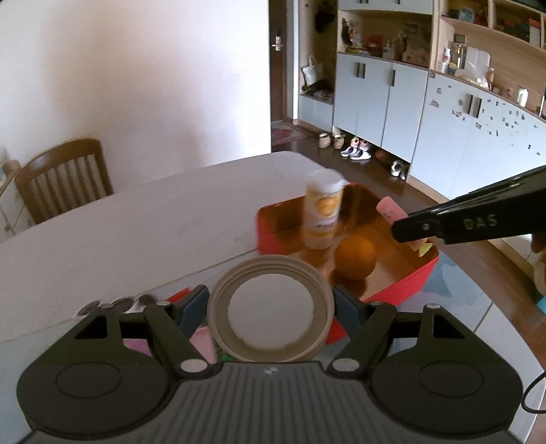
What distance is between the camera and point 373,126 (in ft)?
6.939

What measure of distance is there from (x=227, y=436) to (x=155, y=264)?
35.5 cm

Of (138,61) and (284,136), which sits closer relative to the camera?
(138,61)

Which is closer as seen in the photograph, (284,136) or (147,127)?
(147,127)

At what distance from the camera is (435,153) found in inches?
65.05

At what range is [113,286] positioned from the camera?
313mm

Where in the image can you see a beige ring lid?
(270, 310)

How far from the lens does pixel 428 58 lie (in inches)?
57.93

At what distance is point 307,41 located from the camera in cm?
247.3

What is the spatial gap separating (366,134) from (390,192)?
682 millimetres

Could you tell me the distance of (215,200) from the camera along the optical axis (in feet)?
1.551

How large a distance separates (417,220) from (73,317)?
41.6 cm

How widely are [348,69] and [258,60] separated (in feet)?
4.596

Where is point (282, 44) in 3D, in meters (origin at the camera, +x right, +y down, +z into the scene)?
(0.115, -2.091, 2.544)

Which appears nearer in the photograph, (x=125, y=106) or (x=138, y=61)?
(x=138, y=61)

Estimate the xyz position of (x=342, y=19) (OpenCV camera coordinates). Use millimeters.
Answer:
(676, -1956, 1864)

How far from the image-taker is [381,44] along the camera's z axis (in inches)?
75.59

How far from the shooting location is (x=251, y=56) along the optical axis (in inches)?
41.84
